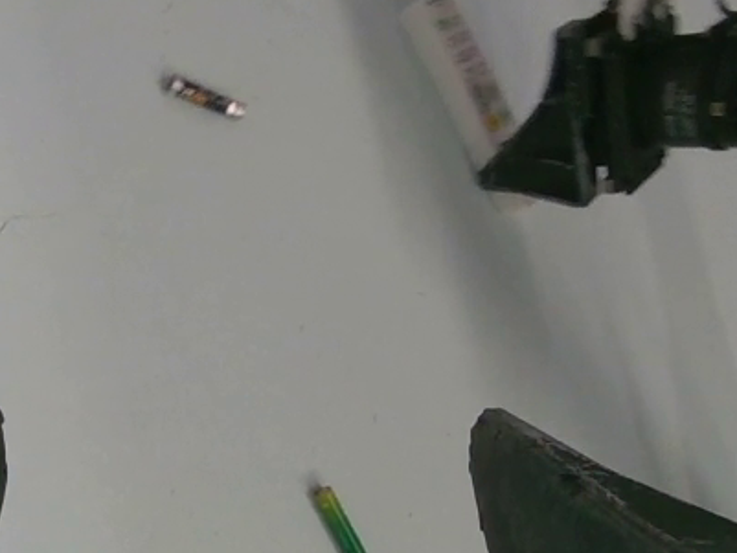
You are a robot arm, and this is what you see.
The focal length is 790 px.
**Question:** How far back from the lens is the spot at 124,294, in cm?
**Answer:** I'd estimate 36.7 cm.

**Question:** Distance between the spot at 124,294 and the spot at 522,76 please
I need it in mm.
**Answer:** About 353 mm apart.

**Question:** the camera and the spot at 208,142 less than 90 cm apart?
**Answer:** Yes

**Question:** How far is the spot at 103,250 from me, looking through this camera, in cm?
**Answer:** 36.6 cm, roughly.

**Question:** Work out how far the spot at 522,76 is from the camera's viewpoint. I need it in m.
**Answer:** Close to 0.595 m.

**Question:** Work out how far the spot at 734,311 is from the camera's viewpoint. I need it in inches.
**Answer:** I'd estimate 27.5 in.

